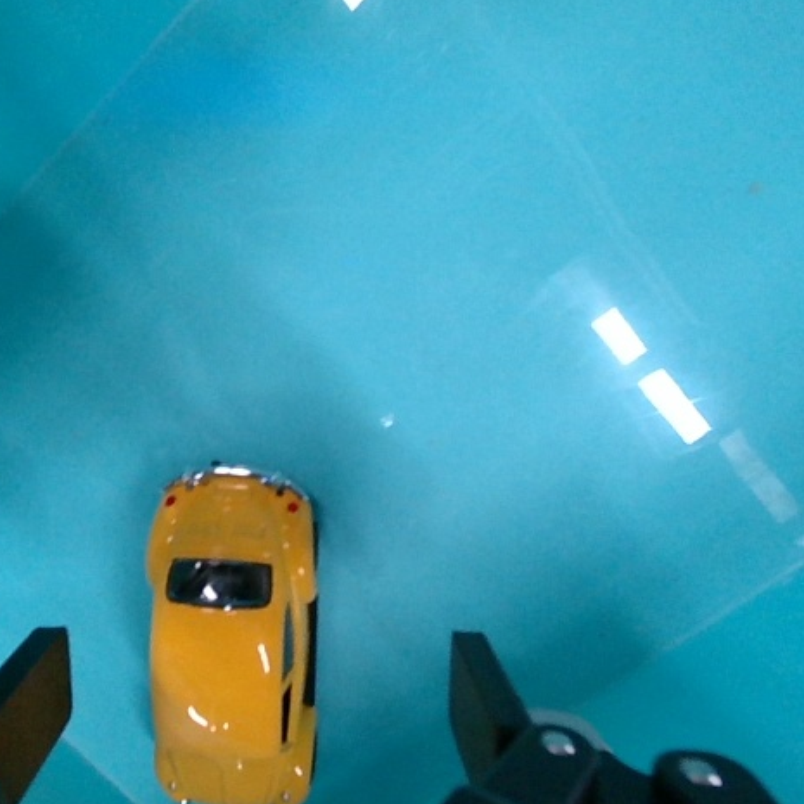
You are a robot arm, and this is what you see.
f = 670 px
I need to center on the turquoise bin seen at (488, 263). Shift left or right? Use a full sentence. Answer: Horizontally, the turquoise bin seen at (488, 263) is offset from the gripper to the right.
Still short of the turquoise bin seen at (488, 263) after the jaws advance 3 centimetres straight ahead? Reply YES or NO. Answer: NO
How far is the car seen at (230, 566) from where the fingertips are? Use a full sentence. Answer: The Euclidean distance from the gripper fingertips to the car seen at (230, 566) is 2.2 centimetres.
On the wrist camera, does the arm need to shift up or down to be pointed dead at the turquoise bin seen at (488, 263)? Use a full sentence. Answer: In this camera frame, the fingers aim at the turquoise bin seen at (488, 263) once they move up.
